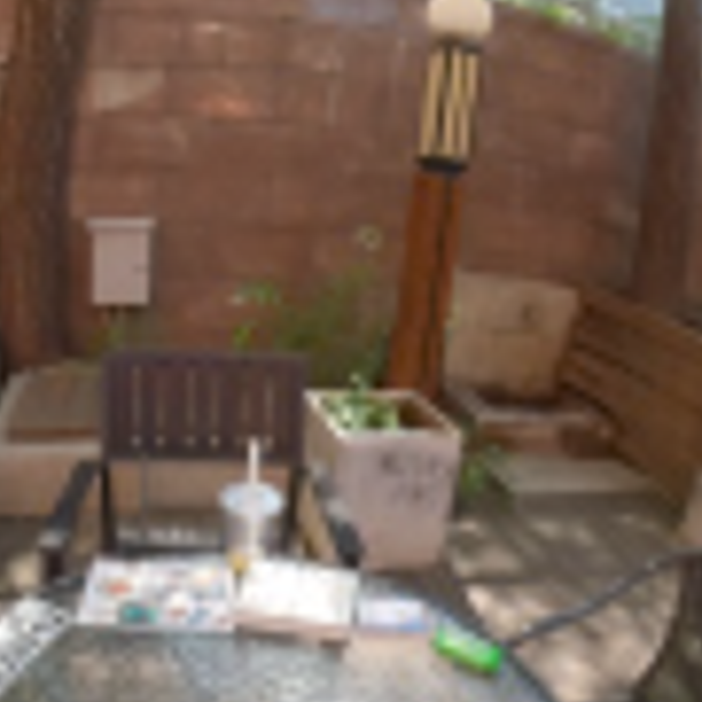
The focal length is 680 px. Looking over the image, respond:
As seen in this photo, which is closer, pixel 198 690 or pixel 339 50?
pixel 198 690

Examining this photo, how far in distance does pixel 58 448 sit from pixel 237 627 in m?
1.771

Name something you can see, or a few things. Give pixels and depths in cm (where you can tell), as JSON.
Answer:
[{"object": "square planter", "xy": [386, 471], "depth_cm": 213.5}, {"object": "tall lamp post", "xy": [440, 175], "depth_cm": 252.8}, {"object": "low bench", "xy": [183, 425], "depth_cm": 155.6}, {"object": "brick wall", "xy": [206, 128], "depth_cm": 347.5}, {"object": "round glass tabletop", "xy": [339, 698]}]

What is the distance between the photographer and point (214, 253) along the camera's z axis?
3666 millimetres

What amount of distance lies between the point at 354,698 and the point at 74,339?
324.0cm

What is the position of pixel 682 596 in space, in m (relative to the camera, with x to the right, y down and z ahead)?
(0.677, 0.460, 1.197)

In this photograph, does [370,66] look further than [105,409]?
Yes

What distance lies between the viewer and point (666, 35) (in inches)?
133.08

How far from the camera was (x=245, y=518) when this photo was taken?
3.046ft

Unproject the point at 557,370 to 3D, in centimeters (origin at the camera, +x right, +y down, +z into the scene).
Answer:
(129.8, 8.2, 419.0)

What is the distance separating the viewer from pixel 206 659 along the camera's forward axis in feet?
2.481

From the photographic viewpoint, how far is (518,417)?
11.569 feet

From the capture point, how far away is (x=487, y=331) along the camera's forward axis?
13.111 ft

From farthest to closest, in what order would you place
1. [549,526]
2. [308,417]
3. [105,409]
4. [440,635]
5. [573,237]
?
[573,237] → [549,526] → [308,417] → [105,409] → [440,635]

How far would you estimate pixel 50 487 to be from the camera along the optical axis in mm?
2321

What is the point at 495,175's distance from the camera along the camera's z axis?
3891mm

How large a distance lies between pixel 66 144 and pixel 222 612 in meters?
3.085

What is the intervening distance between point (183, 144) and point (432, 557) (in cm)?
246.6
